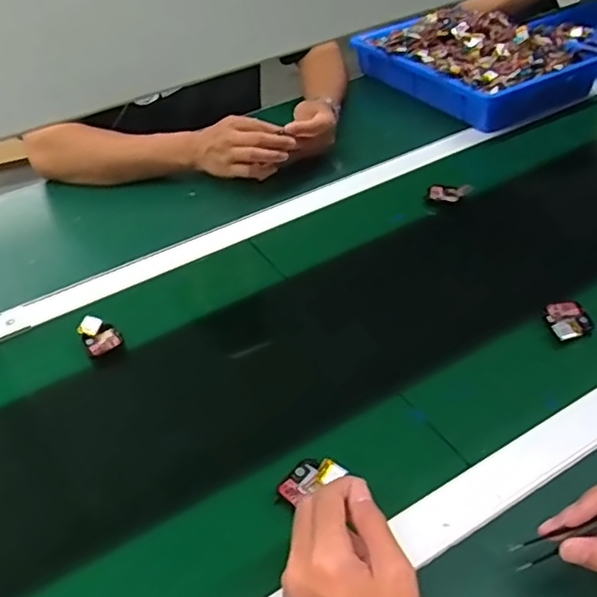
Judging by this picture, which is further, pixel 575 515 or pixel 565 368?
pixel 565 368

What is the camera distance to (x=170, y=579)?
462mm

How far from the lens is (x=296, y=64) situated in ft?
3.629

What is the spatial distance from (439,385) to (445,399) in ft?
0.058

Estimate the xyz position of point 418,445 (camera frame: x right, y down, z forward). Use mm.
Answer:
(103, 125, 515)

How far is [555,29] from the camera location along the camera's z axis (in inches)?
40.00

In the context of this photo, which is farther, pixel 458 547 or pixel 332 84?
pixel 332 84

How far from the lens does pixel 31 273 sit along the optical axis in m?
0.772

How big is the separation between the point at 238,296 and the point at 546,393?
0.738m

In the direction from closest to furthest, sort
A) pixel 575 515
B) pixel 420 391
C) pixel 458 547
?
pixel 575 515, pixel 458 547, pixel 420 391

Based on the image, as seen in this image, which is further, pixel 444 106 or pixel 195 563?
pixel 444 106

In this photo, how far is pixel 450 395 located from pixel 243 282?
27.93 inches

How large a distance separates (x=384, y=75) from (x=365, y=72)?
0.074 metres

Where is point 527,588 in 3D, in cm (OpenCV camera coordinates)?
(16.0, 20.2, 41.9)

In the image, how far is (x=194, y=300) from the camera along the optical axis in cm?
121.4

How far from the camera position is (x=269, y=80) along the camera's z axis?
3.689 feet

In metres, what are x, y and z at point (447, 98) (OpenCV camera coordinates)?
(0.229, -0.309, 0.928)

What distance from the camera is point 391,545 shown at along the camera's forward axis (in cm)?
37.6

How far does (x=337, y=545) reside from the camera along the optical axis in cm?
36.0

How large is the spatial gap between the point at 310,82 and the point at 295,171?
0.831 ft

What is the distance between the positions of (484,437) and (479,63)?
0.672 metres

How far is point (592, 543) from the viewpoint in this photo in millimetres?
372

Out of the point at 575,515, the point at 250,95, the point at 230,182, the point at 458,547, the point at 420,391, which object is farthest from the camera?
the point at 250,95
